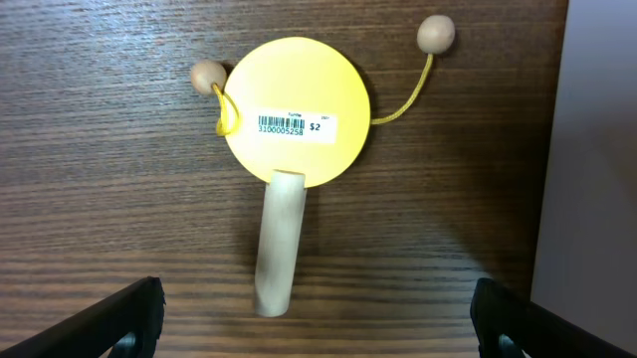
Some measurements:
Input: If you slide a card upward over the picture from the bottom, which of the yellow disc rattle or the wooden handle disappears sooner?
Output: The wooden handle
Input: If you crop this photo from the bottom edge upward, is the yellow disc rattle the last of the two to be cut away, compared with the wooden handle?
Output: Yes
